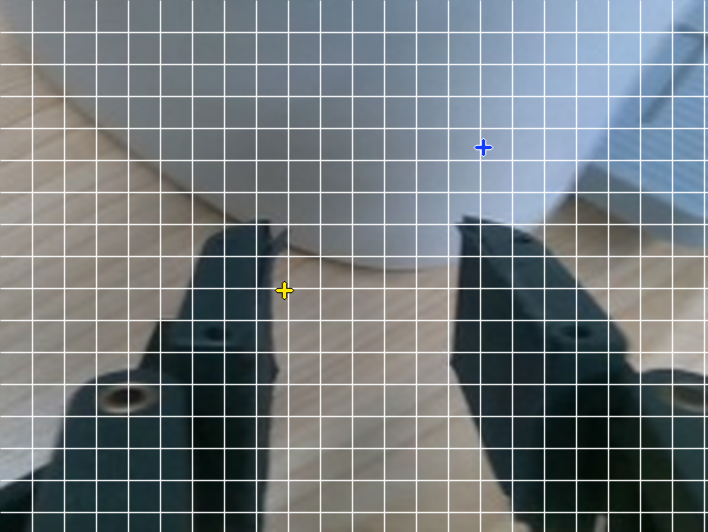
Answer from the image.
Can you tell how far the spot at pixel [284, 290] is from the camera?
From where the picture was taken, the spot at pixel [284, 290] is about 0.160 m away.

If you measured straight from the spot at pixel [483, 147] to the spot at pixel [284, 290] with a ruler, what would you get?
The direct distance between the spot at pixel [483, 147] and the spot at pixel [284, 290] works out to 0.056 m.

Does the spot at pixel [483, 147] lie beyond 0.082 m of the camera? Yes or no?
yes

